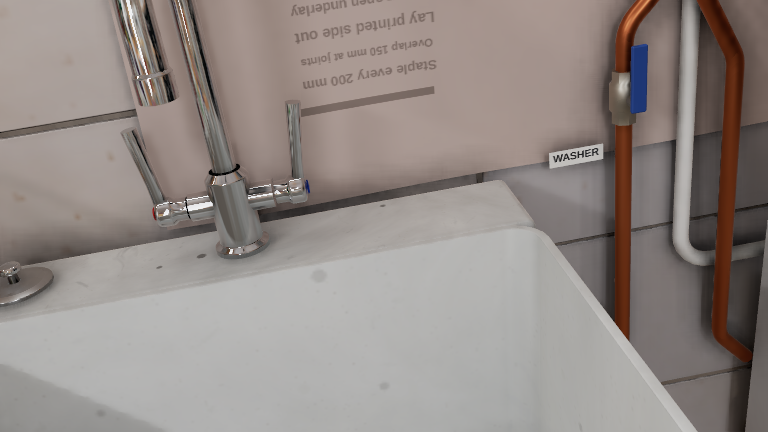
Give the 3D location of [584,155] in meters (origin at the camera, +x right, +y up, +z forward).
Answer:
(0.216, 0.065, 0.776)

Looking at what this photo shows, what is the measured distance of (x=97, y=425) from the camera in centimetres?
69.3

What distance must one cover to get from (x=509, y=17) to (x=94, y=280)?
1.578 ft

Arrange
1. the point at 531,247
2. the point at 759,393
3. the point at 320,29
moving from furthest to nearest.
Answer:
the point at 759,393, the point at 320,29, the point at 531,247

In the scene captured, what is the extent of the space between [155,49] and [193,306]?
0.293 m

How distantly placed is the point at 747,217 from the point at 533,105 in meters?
0.325

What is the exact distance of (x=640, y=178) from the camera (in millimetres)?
832

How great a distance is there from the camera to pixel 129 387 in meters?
0.682

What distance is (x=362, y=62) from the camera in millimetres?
728

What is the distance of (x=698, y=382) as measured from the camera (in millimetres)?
976

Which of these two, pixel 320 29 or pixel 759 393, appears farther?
pixel 759 393

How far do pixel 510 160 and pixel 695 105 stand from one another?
21.2 centimetres

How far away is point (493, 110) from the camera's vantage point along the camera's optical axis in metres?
0.765

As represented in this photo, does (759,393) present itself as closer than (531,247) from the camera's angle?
No

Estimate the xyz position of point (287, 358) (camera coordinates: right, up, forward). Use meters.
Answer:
(-0.093, -0.137, 0.692)

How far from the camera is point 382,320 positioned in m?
0.690

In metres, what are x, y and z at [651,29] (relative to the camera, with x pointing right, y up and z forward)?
(0.278, 0.194, 0.750)

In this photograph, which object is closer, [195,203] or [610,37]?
[195,203]

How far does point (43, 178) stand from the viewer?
2.424 feet

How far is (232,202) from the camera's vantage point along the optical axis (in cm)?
67.1

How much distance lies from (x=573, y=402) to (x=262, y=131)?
0.397m

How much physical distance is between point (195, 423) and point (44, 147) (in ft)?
1.033

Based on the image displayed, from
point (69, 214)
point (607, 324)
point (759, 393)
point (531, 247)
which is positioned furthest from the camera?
point (759, 393)
